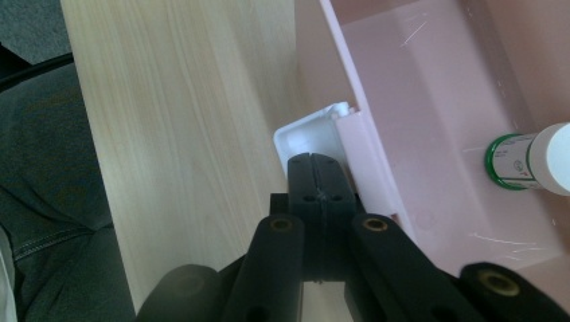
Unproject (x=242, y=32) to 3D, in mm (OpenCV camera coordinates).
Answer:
(-32, -98, 224)

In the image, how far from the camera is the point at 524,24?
199 mm

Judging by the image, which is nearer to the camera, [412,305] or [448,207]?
[412,305]

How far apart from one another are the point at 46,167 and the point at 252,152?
23.3 centimetres

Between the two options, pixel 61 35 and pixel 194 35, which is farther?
pixel 61 35

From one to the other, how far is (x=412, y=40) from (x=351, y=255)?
19.0 cm

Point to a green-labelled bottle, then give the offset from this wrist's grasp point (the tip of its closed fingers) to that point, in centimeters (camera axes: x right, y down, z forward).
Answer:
(531, 161), offset (12.8, -0.6, 4.9)

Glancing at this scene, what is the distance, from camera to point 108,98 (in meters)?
0.23

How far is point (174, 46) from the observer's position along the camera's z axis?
8.88 inches

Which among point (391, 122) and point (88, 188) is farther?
point (88, 188)

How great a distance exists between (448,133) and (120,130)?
0.24 m

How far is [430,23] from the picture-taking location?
211 millimetres

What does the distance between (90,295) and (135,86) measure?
8.59 inches

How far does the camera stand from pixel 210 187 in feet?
0.71

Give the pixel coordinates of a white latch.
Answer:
(303, 137)

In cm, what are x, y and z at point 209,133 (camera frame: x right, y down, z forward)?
(-5.7, -2.0, 21.9)

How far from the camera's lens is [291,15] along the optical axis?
0.22 m

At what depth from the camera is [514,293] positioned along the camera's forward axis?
0.05 m

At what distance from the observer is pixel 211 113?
8.68 inches
